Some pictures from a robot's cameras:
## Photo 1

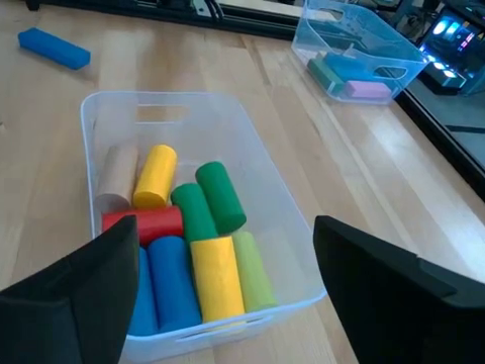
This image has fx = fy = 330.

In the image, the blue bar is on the left.
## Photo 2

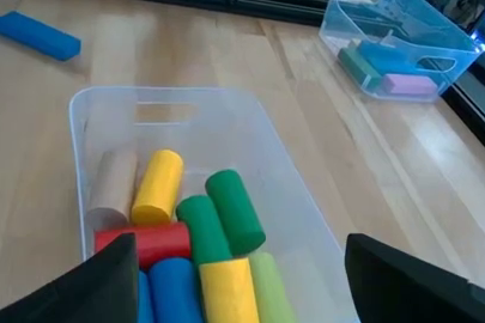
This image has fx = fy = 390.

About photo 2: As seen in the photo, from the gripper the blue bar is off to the left.
